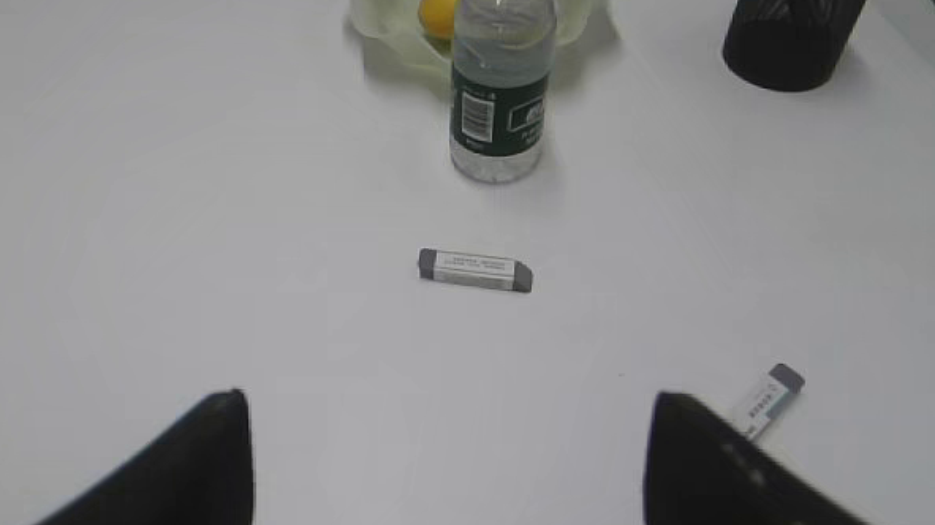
Along the approach vector, what's the offset from the TCP to the bottle (cm)?
32.7

wrist camera: gripper needs up or down to point at the bottle?
up

Where does the bottle sit, left or right, with respect to the gripper?
right

